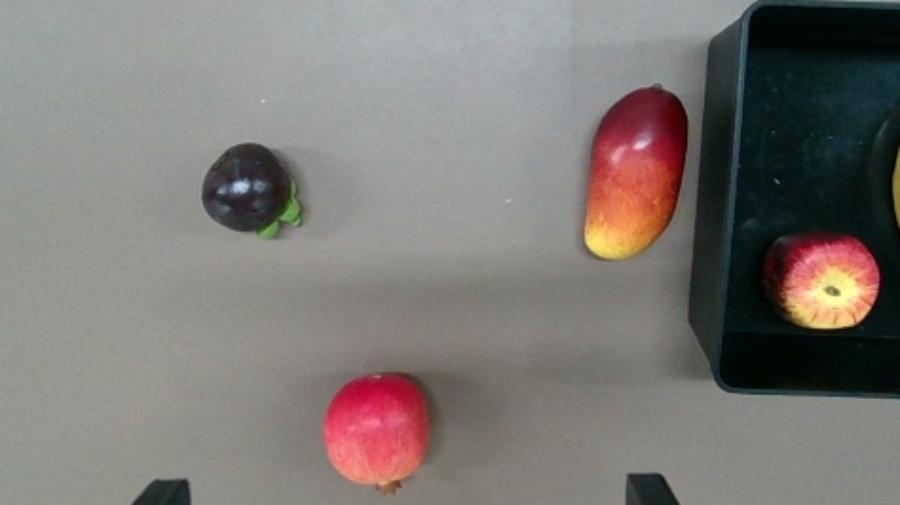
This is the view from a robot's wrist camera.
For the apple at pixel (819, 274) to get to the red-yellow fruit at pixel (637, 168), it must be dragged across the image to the left.
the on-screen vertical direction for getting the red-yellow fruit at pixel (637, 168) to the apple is down
